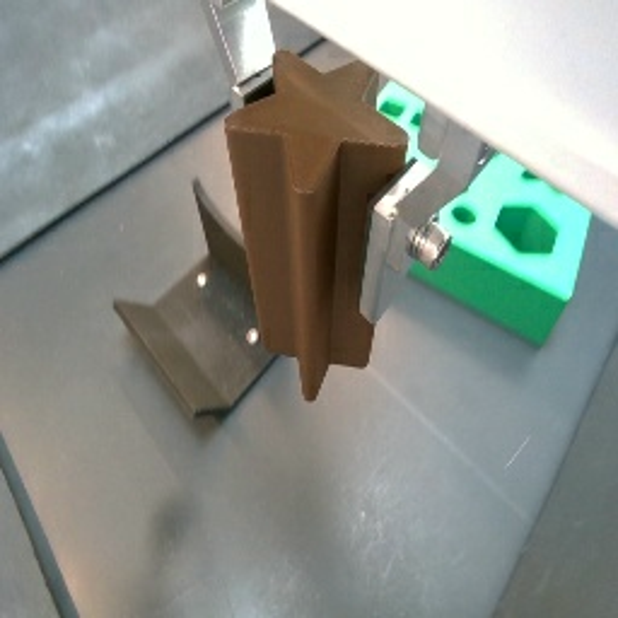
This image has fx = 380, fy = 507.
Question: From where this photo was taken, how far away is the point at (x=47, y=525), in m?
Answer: The depth of the point at (x=47, y=525) is 0.28 m.

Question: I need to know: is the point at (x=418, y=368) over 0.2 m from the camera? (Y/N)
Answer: Y

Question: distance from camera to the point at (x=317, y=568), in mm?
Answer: The point at (x=317, y=568) sits 254 mm from the camera.

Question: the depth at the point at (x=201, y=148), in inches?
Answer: In this image, the depth of the point at (x=201, y=148) is roughly 19 in.

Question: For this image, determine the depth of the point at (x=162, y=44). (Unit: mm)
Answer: The distance between the lens and the point at (x=162, y=44) is 498 mm.

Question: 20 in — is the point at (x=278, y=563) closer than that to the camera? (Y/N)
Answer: Y

